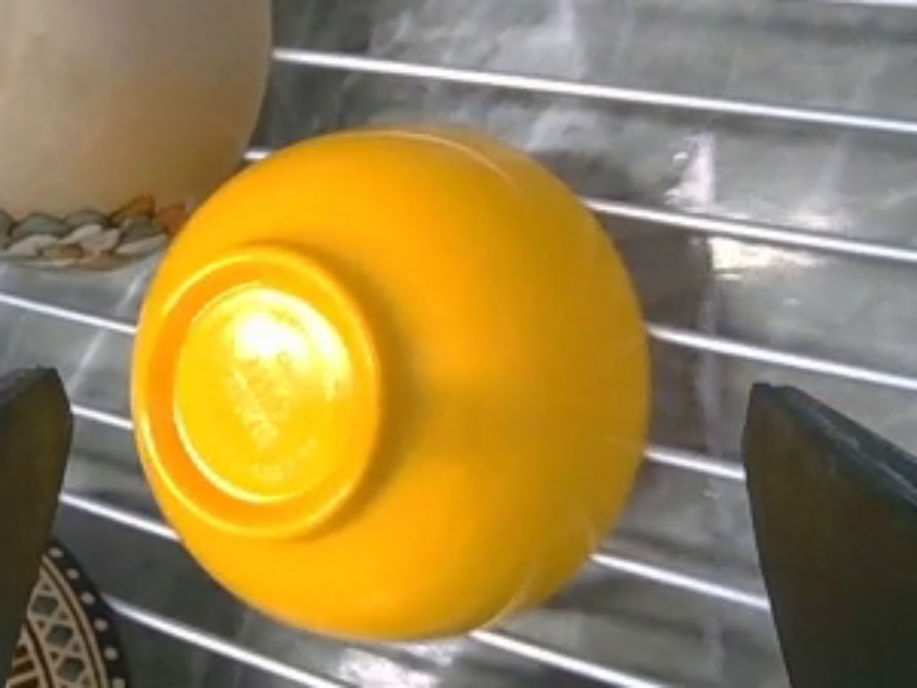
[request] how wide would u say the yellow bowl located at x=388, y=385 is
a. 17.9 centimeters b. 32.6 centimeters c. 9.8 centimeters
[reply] c. 9.8 centimeters
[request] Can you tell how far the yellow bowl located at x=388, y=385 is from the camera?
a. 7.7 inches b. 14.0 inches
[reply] a. 7.7 inches
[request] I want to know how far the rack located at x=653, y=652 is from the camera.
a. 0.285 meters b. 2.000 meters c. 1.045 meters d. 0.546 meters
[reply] a. 0.285 meters
